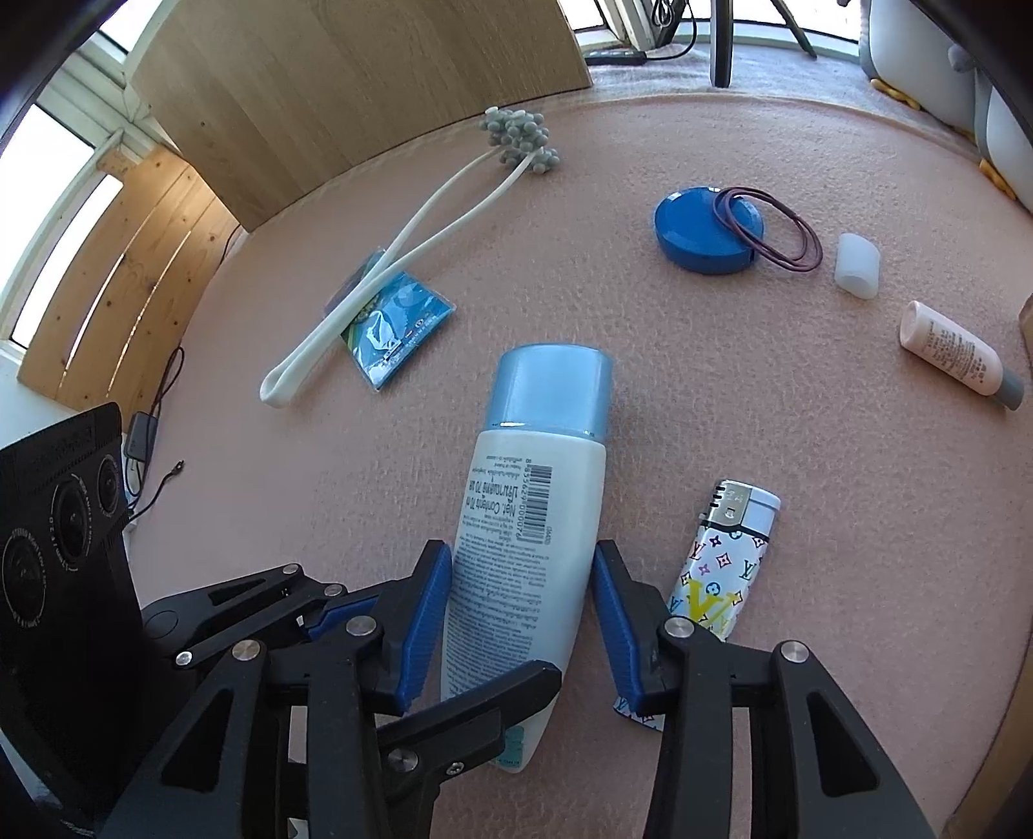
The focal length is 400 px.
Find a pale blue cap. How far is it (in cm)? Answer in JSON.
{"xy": [554, 388], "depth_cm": 12.3}
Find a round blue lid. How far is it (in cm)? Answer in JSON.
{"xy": [697, 242], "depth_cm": 13.6}
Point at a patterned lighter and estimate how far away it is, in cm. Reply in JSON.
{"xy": [729, 546], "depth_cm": 10.4}
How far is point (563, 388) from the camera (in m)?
0.123
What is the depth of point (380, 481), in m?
0.178
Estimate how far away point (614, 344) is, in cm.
15.1
